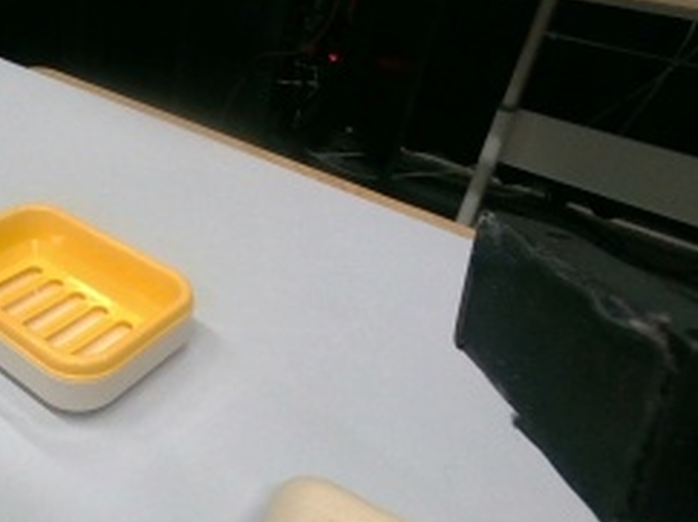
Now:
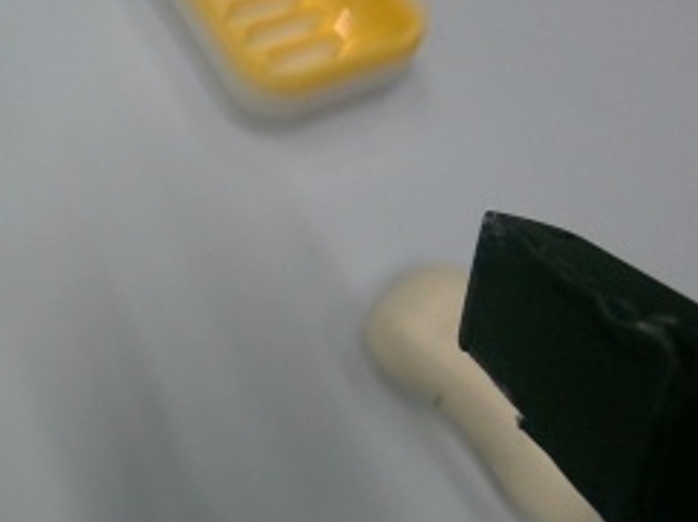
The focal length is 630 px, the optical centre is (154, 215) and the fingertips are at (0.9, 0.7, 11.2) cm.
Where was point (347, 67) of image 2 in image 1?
[144, 337]
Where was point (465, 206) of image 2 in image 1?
[290, 425]
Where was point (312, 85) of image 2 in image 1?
[119, 358]
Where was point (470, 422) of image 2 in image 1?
out of view
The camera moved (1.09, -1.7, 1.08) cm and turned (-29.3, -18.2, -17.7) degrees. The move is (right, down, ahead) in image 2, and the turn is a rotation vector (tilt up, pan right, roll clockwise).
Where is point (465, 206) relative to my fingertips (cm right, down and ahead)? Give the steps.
Same point in image 1: (290, 425)
Lens distortion: small
Corrected for the turn = (290, 425) rotated by (29.3, 18.2, 17.7) degrees = (482, 168)
Disparity in y = 168 - 206 = -38 px
Pixels from centre = 168 - 215 = -47 px
Depth = (focal length · move down - pixels from centre · move ahead) / disparity = (630 · (-1.7) - (-47) · 1.08) / (-38) = (-1071 - (-50.76)) / (-38) = -1020.24 / (-38) = 26.8 cm
Right of the camera = (x - centre x) · depth / focal length = (465 - 154) · 26.8 / 630 = 13.2 cm
Down from the camera = (y - centre y) · depth / focal length = (206 - 215) · 26.8 / 630 = -0.4 cm
From the fingertips = (right, down, depth) - fingertips = (13.2, -0.4, 26.8) - (0.9, 0.7, 11.2) = (12.3, -1.1, 15.6) cm
Between the fingers? no
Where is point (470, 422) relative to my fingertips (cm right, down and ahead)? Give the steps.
Same point in image 1: out of view, so can't triangulate
Depth ≈ 20.7 cm
Right of the camera ≈ 10.5 cm
Down from the camera ≈ 6.9 cm
From the fingertips = (right, down, depth) - fingertips = (10.5, 6.9, 20.7) - (0.9, 0.7, 11.2) = (9.6, 6.2, 9.5) cm
Between the fingers? no
